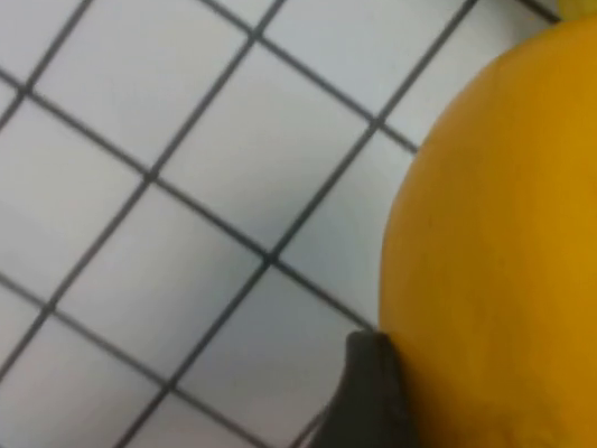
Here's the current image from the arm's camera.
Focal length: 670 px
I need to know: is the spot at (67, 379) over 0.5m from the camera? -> No
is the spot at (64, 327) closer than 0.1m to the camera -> No
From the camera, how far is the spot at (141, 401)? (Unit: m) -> Somewhere near 0.20m.
